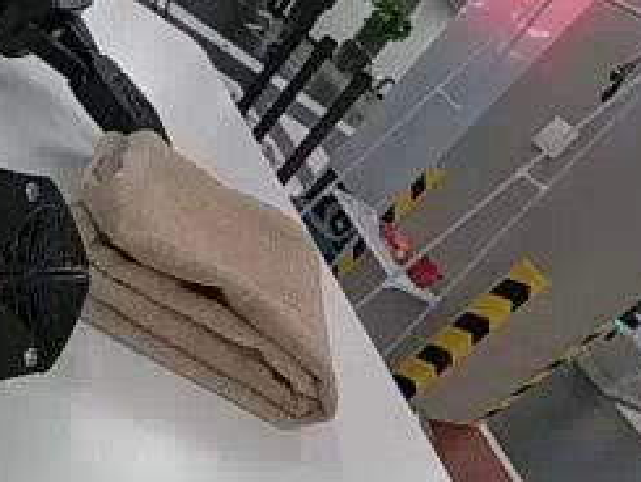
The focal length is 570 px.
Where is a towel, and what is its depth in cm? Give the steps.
Position in the image: (205, 260)
Edges: (75, 202), (328, 345)
Apparent span = √((328 − 75)² + (345 − 202)²) = 291 px
Actual span ≈ 16.7 cm
Distance from the camera = focal length × actual span ÷ apparent span = 570 × 16.7 ÷ 291 = 32.7 cm
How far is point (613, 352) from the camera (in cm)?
604.3
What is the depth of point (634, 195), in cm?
183.7
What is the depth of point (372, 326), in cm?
237.6
